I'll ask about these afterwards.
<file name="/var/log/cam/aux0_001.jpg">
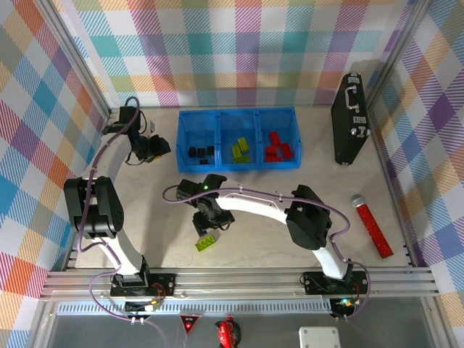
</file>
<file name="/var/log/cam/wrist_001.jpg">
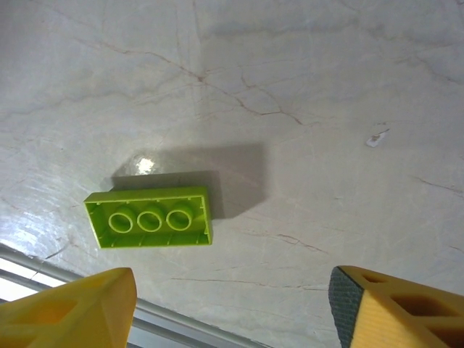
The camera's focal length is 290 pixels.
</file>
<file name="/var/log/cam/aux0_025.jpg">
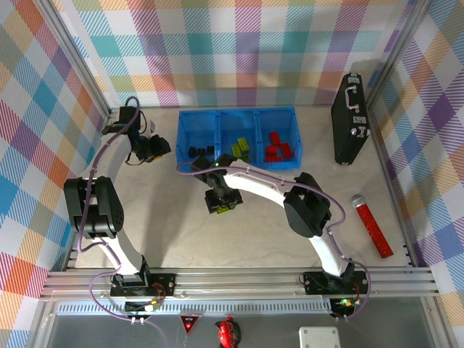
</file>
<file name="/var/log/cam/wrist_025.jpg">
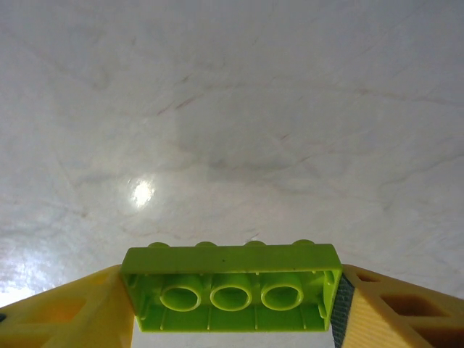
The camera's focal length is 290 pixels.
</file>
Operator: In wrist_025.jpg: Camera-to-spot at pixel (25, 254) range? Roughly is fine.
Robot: 16 cm.
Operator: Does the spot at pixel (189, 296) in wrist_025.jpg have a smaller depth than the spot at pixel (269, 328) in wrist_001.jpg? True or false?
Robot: True.
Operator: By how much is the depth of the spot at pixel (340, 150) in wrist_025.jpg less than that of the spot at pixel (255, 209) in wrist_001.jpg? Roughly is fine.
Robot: 3 cm.
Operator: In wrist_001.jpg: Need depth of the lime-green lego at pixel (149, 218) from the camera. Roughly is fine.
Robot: 16 cm.
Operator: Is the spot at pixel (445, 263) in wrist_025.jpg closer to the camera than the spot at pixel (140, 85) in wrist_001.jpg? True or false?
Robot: False.
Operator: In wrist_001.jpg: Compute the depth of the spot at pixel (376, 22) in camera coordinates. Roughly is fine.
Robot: 12 cm.
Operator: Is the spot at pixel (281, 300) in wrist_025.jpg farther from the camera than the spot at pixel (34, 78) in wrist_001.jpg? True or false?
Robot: False.
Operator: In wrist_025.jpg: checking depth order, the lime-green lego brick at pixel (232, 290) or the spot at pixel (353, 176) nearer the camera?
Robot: The lime-green lego brick at pixel (232, 290).
